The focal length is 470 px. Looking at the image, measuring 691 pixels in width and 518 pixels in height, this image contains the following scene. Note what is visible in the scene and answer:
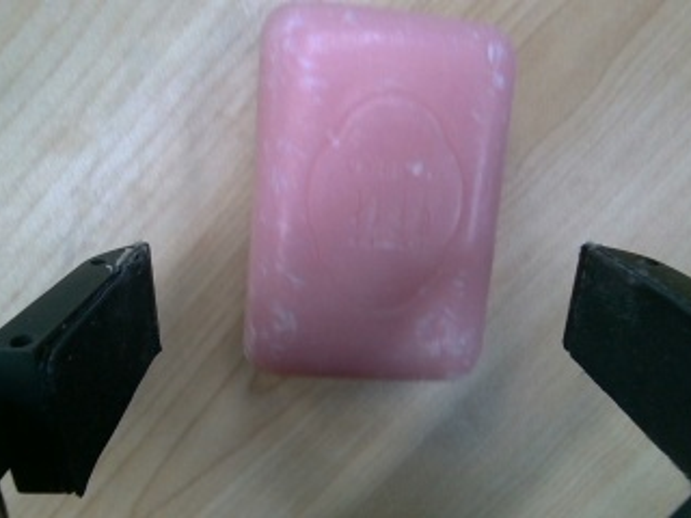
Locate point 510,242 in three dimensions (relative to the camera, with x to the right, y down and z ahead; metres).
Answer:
(0.045, -0.004, 0.132)

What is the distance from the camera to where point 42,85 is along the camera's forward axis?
107 millimetres

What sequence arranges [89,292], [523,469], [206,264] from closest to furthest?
[89,292] → [206,264] → [523,469]

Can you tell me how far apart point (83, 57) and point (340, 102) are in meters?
0.066

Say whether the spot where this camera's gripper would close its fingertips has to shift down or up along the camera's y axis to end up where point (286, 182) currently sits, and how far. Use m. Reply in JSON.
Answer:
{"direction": "up", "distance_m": 0.022}

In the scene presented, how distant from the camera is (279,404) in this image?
0.420ft

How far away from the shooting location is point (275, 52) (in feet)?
0.290

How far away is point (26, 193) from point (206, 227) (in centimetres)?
4.5

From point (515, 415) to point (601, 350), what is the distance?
0.058 m

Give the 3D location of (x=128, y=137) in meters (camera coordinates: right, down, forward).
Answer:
(-0.053, -0.030, 0.111)

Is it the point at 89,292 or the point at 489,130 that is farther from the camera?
the point at 489,130

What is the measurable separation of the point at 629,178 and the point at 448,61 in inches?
2.89

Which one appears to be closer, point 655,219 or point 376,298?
point 376,298

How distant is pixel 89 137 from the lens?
0.110m

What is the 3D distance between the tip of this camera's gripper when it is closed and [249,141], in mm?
45

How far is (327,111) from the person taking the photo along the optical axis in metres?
0.089

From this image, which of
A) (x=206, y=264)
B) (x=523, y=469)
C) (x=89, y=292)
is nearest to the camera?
(x=89, y=292)

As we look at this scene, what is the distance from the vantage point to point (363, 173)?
9.2 centimetres

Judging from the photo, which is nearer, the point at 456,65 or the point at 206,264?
the point at 456,65

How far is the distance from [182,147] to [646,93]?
12.3 centimetres

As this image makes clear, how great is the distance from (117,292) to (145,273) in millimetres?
11

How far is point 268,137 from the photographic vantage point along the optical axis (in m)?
0.091

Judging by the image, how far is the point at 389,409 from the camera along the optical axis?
13.4cm

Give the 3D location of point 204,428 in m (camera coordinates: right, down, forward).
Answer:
(-0.039, 0.047, 0.126)

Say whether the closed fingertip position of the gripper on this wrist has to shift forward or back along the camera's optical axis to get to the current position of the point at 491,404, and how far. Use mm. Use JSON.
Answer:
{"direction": "forward", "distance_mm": 25}

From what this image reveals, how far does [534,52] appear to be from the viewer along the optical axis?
0.123 metres

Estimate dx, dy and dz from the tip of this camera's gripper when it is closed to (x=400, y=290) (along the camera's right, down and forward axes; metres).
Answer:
(0.009, -0.001, -0.016)
